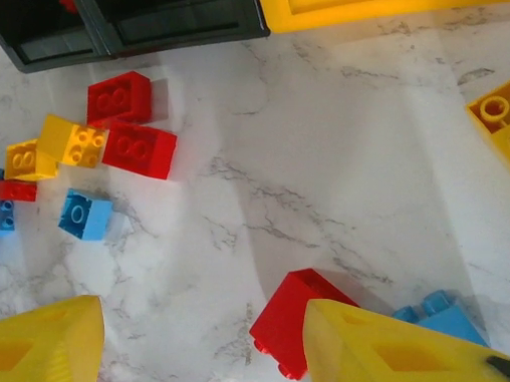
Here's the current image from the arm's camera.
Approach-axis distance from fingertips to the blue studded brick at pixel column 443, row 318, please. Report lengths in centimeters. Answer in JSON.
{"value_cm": 4.5}
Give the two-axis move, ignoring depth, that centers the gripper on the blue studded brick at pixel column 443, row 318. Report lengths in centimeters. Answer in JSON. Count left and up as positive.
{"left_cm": -9.3, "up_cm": -4.6}
